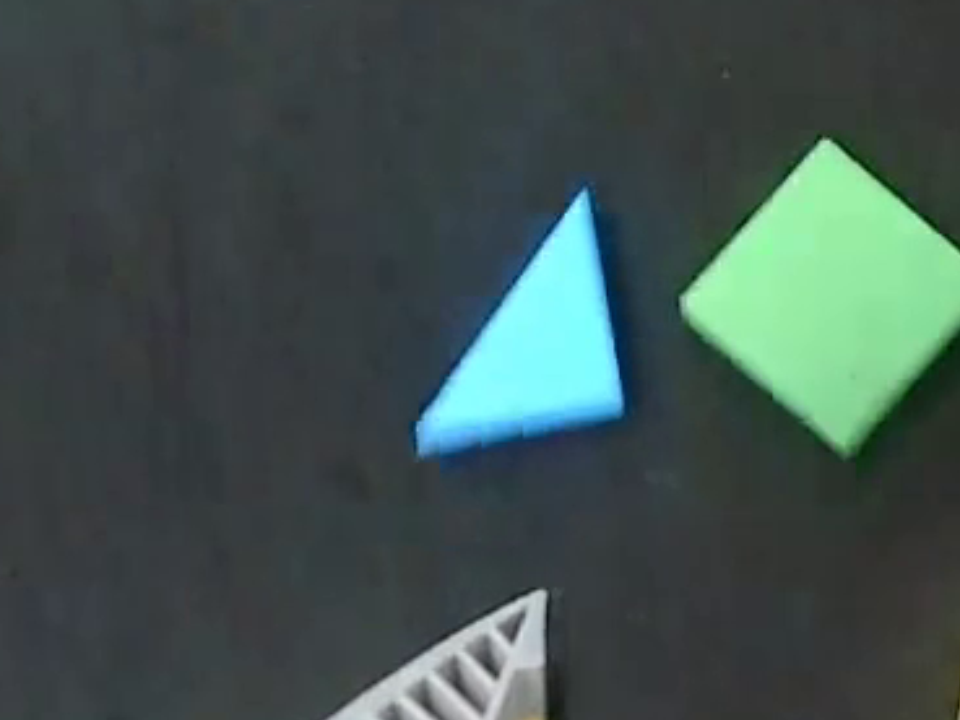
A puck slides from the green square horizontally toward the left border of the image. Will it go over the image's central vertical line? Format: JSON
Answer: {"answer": "yes"}
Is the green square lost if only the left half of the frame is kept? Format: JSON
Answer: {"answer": "yes"}
